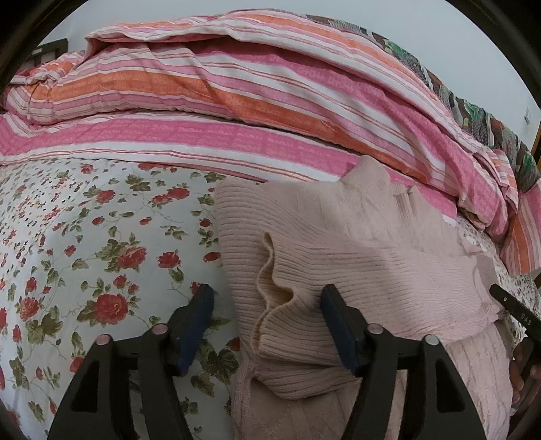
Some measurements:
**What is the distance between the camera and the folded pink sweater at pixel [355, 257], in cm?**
13.4 cm

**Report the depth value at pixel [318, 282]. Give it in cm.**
11.3 cm

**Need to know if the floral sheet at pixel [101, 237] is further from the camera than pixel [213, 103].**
nope

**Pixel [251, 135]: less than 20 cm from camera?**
nope

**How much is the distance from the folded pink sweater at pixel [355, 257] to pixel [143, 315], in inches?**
5.4 in

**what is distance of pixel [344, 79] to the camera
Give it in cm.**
19.5 cm

